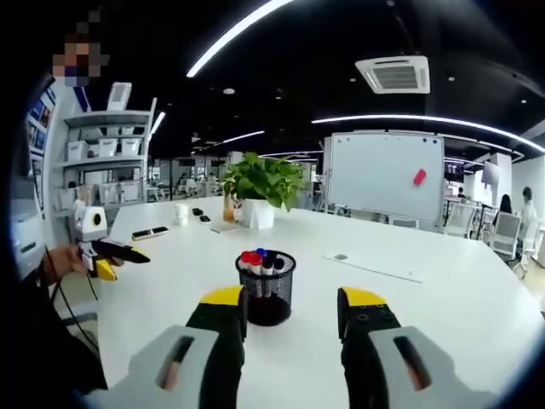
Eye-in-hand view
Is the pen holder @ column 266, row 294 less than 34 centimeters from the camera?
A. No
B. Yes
B

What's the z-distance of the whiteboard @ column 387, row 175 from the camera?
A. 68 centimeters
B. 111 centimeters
B

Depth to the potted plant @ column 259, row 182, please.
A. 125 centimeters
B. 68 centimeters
B

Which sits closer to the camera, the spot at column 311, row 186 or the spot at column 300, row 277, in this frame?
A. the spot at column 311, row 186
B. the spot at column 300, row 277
B

